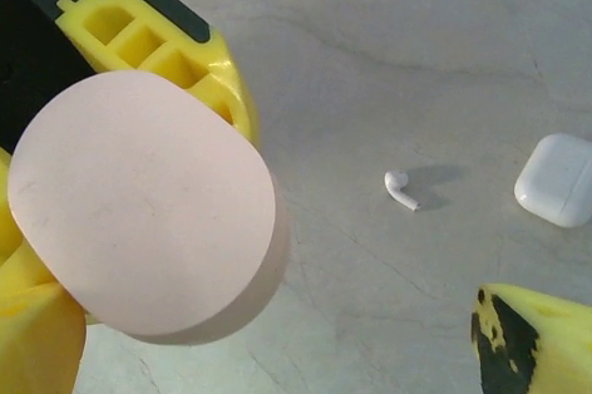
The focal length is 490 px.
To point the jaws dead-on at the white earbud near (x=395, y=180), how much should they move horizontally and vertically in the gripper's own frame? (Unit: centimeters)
You'd move 8.3 cm right and 11.2 cm down.
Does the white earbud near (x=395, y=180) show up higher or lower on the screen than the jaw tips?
The white earbud near (x=395, y=180) is higher in the image.
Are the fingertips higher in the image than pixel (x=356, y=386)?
Yes.
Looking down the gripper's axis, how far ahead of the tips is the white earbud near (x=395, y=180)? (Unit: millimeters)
Around 221 mm to go.
